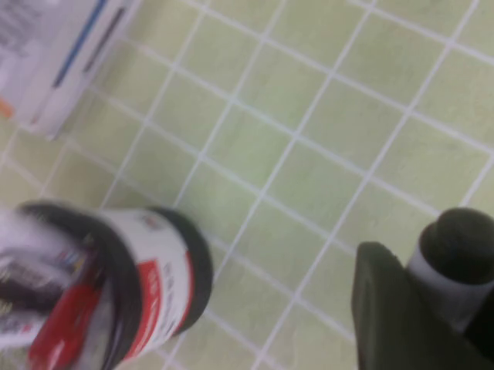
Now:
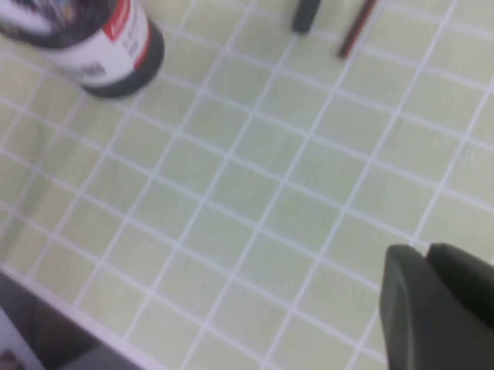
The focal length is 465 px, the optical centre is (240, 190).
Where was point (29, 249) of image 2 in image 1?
out of view
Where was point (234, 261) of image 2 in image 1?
out of view
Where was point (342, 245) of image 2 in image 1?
out of view
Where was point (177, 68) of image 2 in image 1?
[240, 297]
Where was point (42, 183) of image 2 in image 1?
out of view
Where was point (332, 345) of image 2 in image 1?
out of view
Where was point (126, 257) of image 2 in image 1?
out of view
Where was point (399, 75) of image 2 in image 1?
out of view
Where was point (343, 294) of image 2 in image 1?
out of view
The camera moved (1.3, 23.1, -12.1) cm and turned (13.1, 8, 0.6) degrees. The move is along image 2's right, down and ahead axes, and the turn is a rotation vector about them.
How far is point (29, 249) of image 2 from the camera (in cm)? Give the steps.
In image 1: out of view, so can't triangulate
Depth ~ 37.3 cm
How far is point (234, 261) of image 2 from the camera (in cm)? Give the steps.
In image 1: out of view, so can't triangulate
Depth ~ 33.2 cm
